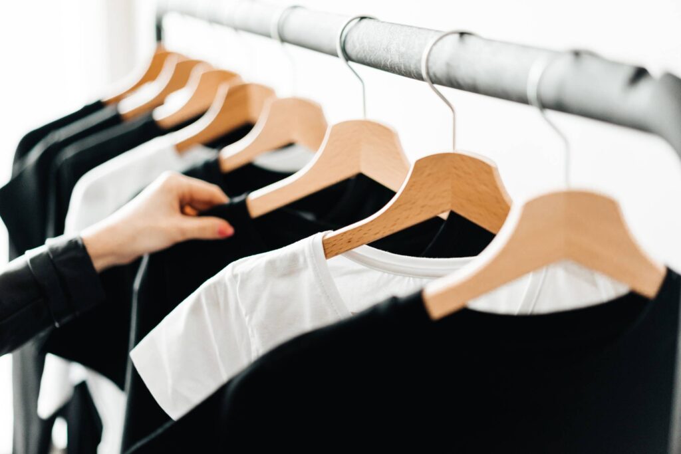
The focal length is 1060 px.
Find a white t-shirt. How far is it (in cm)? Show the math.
Location: (314, 304)
Endpoints: (134, 348), (624, 287)
Apparent size = sqrt((624 - 134)**2 + (348 - 287)**2) = 494 px
Physical size ~ 60.2 cm
Depth = focal length * physical size / apparent size = 1060 * 60.2 / 494 = 129.2 cm
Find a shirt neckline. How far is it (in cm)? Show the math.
Location: (388, 267)
Endpoints: (310, 261), (541, 280)
Apparent size = sqrt((541 - 310)**2 + (280 - 261)**2) = 232 px
Physical size ~ 28.9 cm
Depth = focal length * physical size / apparent size = 1060 * 28.9 / 232 = 132.0 cm
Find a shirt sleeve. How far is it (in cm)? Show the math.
Location: (195, 347)
Endpoints: (157, 401), (237, 282)
Apparent size = sqrt((237 - 157)**2 + (401 - 282)**2) = 143 px
Physical size ~ 17.6 cm
Depth = focal length * physical size / apparent size = 1060 * 17.6 / 143 = 130.5 cm
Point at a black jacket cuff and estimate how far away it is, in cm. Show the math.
Location: (66, 278)
Endpoints: (53, 238), (78, 314)
Apparent size = sqrt((78 - 53)**2 + (314 - 238)**2) = 80 px
Physical size ~ 11.2 cm
Depth = focal length * physical size / apparent size = 1060 * 11.2 / 80 = 148.4 cm
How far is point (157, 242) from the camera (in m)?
1.460
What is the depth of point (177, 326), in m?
1.287
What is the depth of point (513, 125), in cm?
164.7
